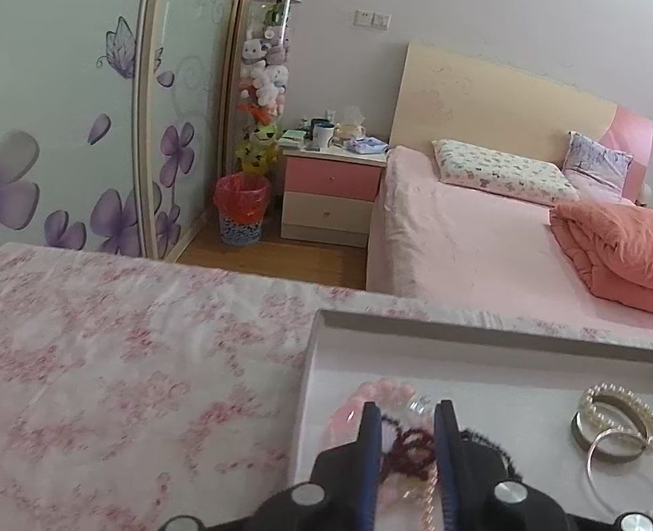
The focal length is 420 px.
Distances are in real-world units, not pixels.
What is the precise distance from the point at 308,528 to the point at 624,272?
119.4cm

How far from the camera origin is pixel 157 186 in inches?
59.49

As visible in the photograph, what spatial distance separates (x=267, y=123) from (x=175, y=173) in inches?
20.63

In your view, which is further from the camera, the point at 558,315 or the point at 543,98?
the point at 543,98

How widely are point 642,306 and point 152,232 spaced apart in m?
1.702

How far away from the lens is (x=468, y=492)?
2.75 inches

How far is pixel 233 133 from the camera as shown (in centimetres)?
214.7

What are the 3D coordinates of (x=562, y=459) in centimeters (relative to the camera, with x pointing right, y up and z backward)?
(14.9, -12.5, -21.5)

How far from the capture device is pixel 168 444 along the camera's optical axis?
21.4 cm

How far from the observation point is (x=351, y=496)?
73 mm

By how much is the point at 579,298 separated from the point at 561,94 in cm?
134.6

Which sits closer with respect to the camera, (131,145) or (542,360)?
(542,360)

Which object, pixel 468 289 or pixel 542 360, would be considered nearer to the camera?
pixel 542 360

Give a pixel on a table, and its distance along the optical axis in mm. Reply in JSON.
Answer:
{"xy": [73, 386], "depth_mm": 239}

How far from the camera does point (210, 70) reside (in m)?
1.759

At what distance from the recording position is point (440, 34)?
5.887ft

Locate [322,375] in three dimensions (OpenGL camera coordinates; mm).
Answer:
(-4, -73, -270)

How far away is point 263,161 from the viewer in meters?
1.974
